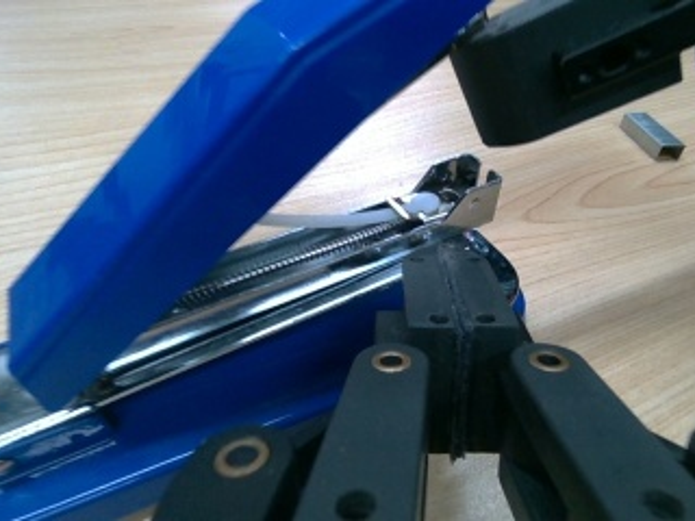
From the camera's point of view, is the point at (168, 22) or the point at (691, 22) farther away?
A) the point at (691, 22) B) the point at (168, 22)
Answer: B
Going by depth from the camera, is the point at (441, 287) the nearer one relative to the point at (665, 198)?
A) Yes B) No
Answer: A
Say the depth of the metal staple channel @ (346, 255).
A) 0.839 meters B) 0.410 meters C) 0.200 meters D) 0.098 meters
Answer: D
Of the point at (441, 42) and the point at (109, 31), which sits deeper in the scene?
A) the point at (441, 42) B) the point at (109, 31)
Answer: B
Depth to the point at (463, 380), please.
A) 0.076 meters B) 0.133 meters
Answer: A
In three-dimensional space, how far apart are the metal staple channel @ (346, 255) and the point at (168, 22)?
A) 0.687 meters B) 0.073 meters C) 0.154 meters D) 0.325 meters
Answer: D
